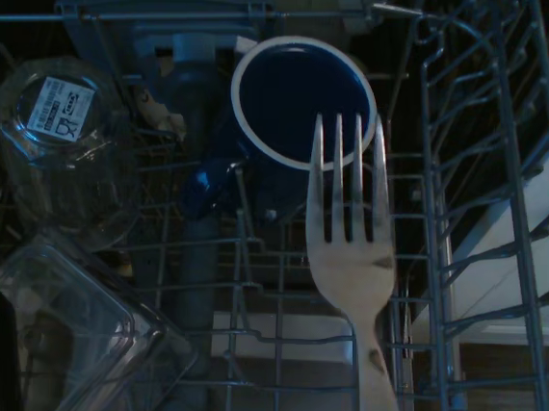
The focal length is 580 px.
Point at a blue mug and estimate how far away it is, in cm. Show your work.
Location: (290, 79)
Edges: (253, 217), (329, 45)
Span in the image = sqrt((329 - 253)^2 + (217 - 45)^2) = 188 px
Physical span: about 11.2 cm
Depth = focal length * physical span / span in the image = 580 * 11.2 / 188 = 34.6 cm
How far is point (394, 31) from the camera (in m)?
0.390
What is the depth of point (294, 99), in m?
0.355
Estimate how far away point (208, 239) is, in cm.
40.6
